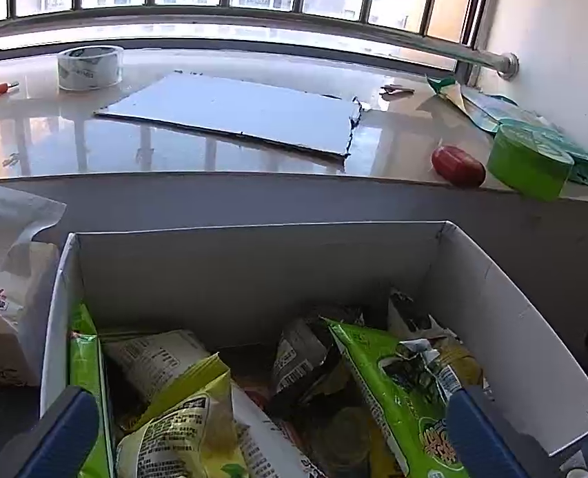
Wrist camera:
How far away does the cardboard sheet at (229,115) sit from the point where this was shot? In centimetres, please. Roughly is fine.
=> 45 centimetres from the camera.
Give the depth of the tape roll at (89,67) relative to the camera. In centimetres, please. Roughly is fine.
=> That's 49 centimetres.
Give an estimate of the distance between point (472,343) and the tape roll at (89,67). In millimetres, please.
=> 548 millimetres or so.
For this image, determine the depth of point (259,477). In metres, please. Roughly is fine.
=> 0.19 metres.
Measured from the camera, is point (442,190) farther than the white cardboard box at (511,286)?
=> yes
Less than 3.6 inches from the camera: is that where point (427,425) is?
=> no
